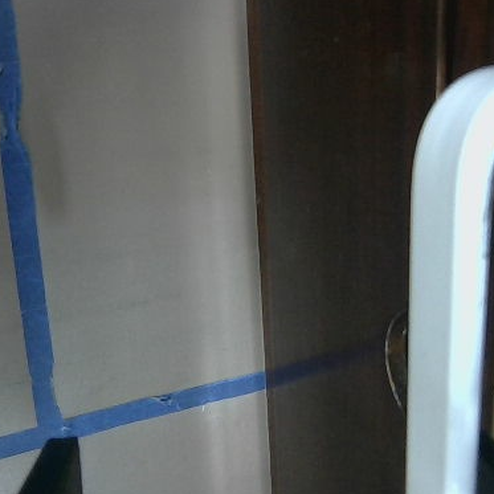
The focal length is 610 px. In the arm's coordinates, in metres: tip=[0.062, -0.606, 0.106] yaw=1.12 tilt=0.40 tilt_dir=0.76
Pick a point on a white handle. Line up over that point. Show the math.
White handle: at (469, 125)
Where the gripper would land: (149, 305)
Gap right in the image ≈ 0.016 m
Gap up in the image ≈ 0.087 m
Image right, in the arm's axes = (cos(yaw), sin(yaw)) = (cos(1.12), sin(1.12)) = (0.436, 0.900)
Image up, in the arm's axes = (-sin(yaw), cos(yaw)) = (-0.900, 0.436)
Move = gap right × image right + gap up × image up = 0.016 × (0.436, 0.900) + 0.087 × (-0.900, 0.436) = (-0.071, 0.052) m
New position = tip + move = (0.062, -0.606) + (-0.071, 0.052) = (-0.009, -0.554) m
Length of the move = √((-0.071)² + 0.052²) = 0.088 m
Lined up to begin with (within 0.02 m)? 0.088 ≥ 0.02, so no
